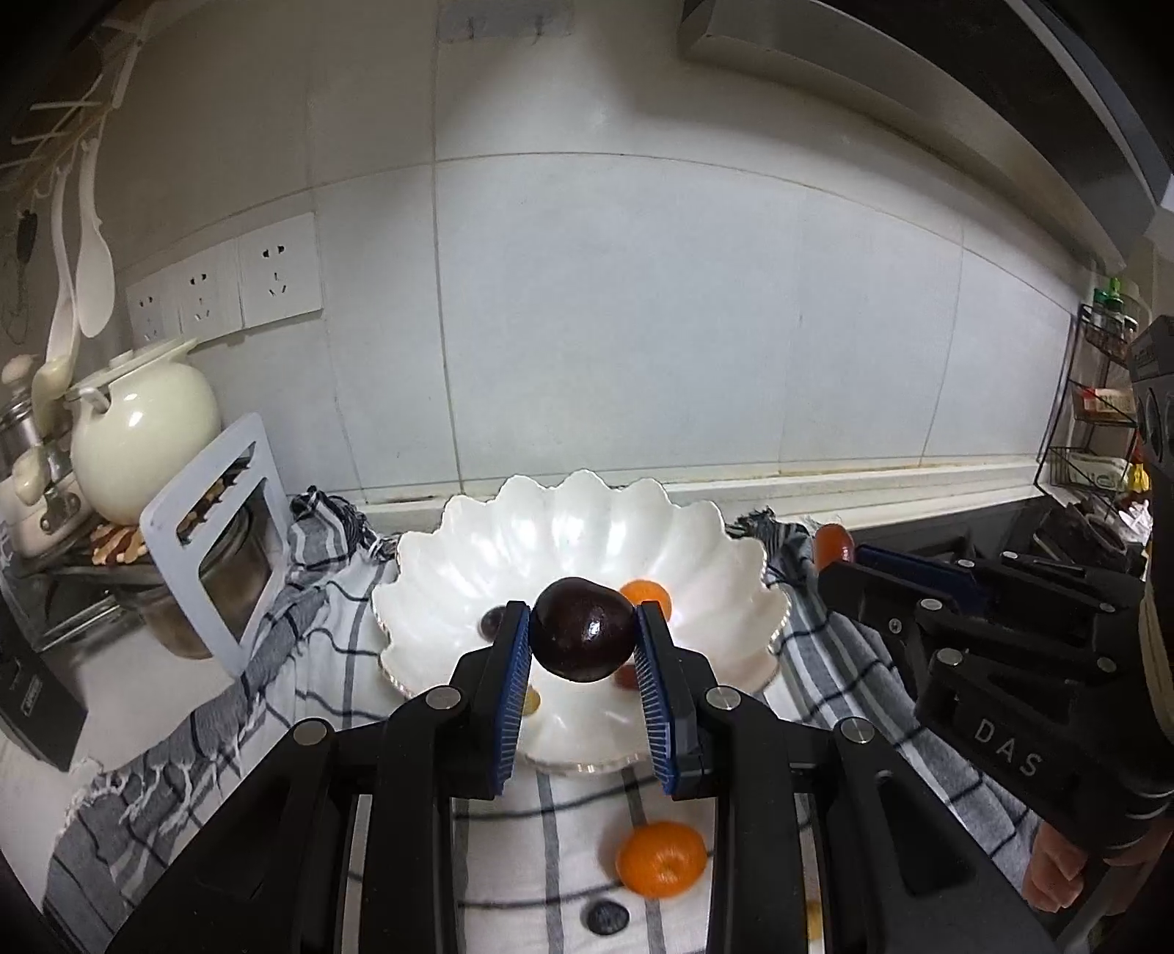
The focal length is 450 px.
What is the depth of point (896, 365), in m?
0.41
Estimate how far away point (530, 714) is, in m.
0.26
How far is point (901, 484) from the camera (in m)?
0.49
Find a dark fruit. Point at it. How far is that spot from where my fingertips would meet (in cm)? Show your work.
Where the fingertips would meet: at (581, 616), depth ≈ 13.1 cm
Dark fruit: at (585, 627), depth ≈ 10.8 cm
Forward = object depth − fingertip depth = 10.8 − 13.1 = -2.3 cm
Right of the fingertips ≈ 0.1 cm
Down from the fingertips ≈ -0.3 cm
Distance = √(forward² + right² + down²) = √((-2.3)² + 0.1² + (-0.3)²) = 2.3 cm
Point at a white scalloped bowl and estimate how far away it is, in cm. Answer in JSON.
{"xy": [495, 551], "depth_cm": 37.7}
